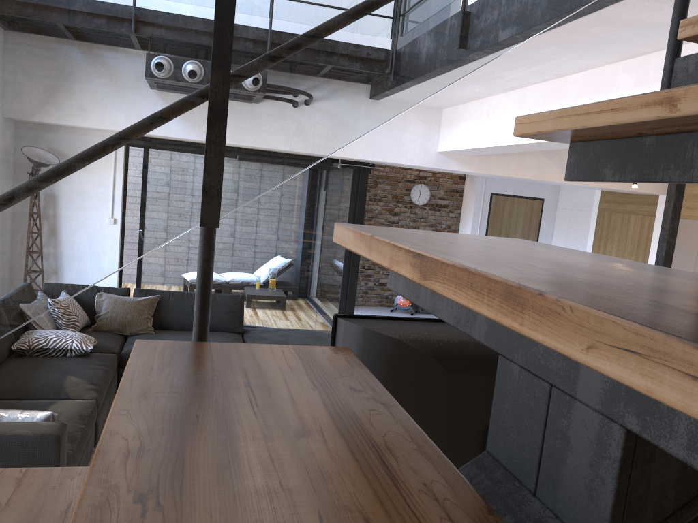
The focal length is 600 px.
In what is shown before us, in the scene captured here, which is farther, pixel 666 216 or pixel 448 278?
pixel 666 216

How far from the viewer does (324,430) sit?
587 mm

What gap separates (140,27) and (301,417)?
1.90 feet

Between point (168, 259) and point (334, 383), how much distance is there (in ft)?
21.9

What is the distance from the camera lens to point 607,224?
830 centimetres

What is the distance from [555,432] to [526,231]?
10.3m

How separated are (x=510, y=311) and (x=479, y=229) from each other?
9.96m

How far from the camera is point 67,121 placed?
83 centimetres

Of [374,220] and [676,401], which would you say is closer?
[676,401]

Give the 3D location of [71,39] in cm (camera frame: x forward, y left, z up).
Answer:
(81, 37, 31)

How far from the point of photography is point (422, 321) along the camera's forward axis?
1.00m

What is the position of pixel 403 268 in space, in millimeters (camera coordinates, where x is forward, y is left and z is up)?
(584, -52, 2)

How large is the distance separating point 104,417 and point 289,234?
3472mm

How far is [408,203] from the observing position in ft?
33.5

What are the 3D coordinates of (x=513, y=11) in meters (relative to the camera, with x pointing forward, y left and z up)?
(0.96, -0.26, 0.41)

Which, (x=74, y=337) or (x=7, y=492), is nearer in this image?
(x=7, y=492)

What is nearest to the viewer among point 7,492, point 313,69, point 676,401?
point 676,401

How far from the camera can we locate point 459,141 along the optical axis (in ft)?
19.4

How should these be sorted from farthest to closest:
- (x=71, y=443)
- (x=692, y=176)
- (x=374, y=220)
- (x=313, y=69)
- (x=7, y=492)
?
(x=374, y=220) > (x=71, y=443) > (x=313, y=69) > (x=7, y=492) > (x=692, y=176)

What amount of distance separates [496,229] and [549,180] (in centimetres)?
339

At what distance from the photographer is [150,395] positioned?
632 millimetres

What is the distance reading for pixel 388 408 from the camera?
67cm

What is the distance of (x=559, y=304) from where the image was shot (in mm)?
335
